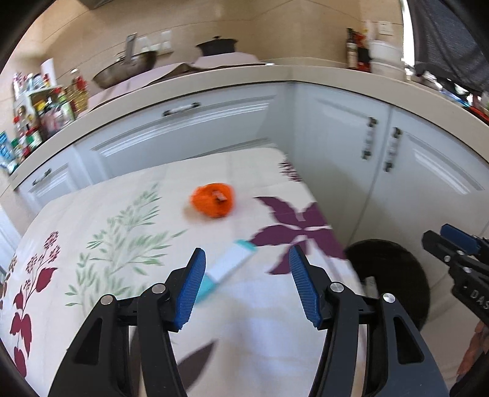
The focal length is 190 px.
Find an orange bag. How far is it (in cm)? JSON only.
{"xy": [213, 199], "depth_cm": 21.3}
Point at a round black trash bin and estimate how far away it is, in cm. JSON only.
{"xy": [398, 272], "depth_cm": 34.4}
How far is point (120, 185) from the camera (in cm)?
33.4
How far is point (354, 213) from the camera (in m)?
0.557
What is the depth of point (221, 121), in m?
0.584
